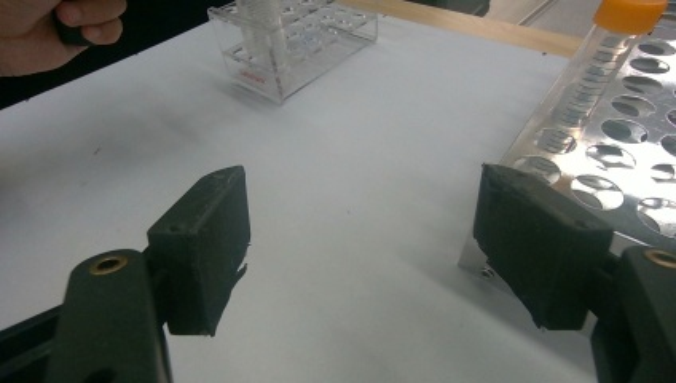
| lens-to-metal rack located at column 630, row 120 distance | 168 millimetres |
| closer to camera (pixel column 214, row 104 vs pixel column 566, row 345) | pixel column 566, row 345 |
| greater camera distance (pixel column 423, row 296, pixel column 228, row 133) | pixel column 228, row 133 |
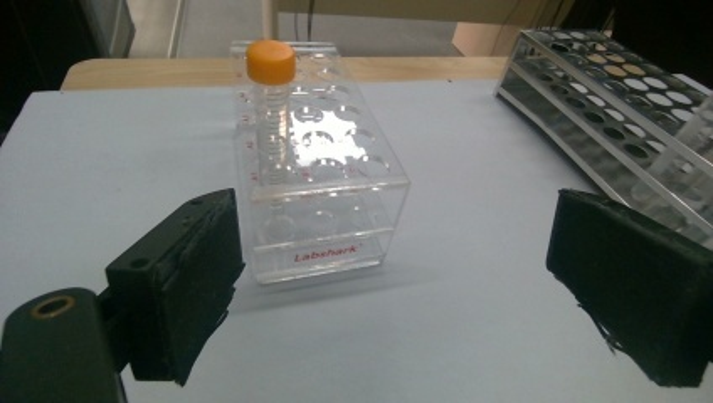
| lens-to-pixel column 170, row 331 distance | 65 millimetres |
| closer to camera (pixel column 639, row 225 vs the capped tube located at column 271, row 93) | pixel column 639, row 225 |
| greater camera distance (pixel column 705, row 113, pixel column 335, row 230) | pixel column 705, row 113 |
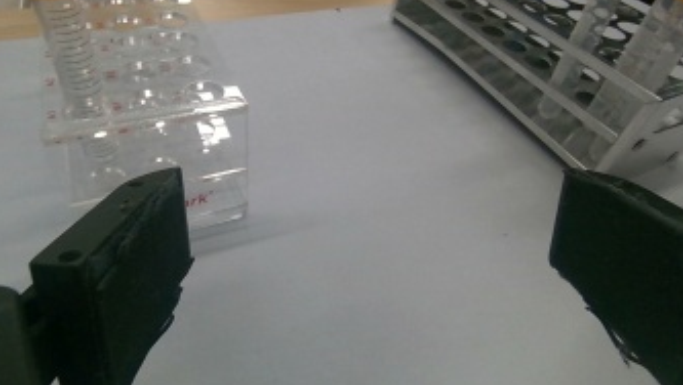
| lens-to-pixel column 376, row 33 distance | 406 millimetres |
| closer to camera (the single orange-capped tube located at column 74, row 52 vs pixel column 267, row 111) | the single orange-capped tube located at column 74, row 52 |
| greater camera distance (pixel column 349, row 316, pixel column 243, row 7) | pixel column 243, row 7 |
